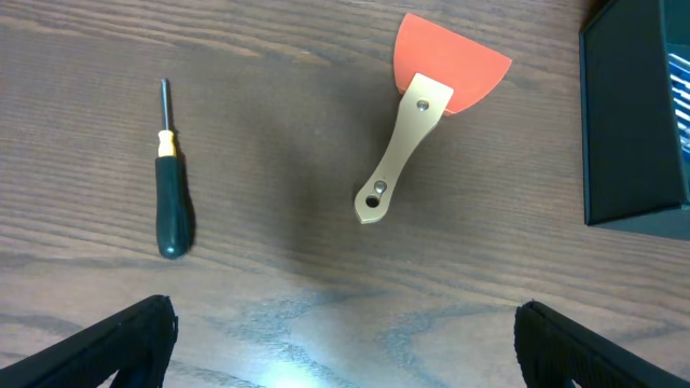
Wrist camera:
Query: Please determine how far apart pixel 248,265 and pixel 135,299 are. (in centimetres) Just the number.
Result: 8.5
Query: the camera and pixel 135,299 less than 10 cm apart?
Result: No
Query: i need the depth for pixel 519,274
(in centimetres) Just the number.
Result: 26.0
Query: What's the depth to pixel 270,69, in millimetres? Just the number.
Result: 301
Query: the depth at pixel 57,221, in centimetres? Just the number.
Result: 26.5
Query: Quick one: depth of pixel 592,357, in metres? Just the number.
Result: 0.066
